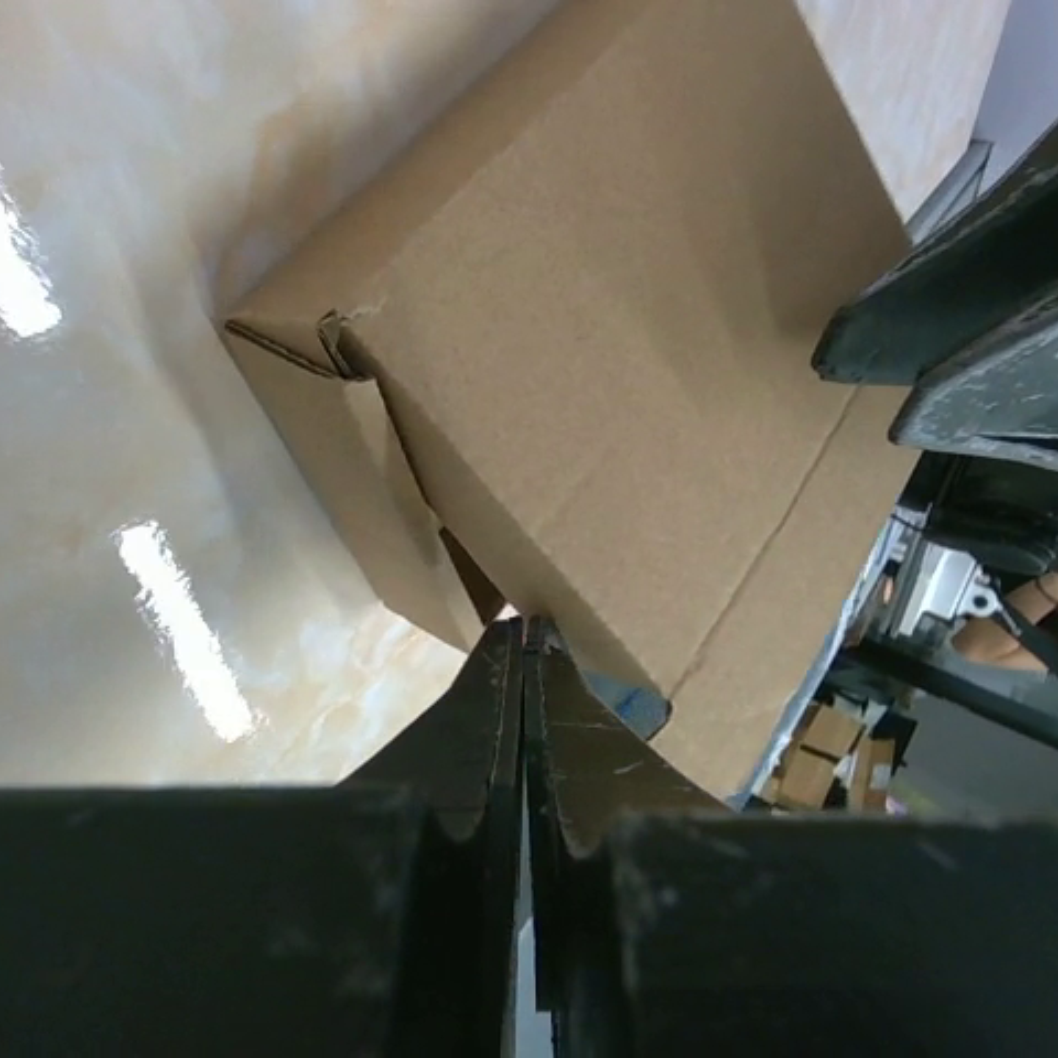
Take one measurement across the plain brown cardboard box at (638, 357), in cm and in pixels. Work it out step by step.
Physical size ≈ 12.1 cm
Edges: (430, 131), (850, 586)
Apparent size = √((850 - 430)² + (586 - 131)²) = 619 px
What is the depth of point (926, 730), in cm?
429.8
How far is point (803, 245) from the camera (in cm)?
16.5
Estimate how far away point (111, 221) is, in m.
0.107
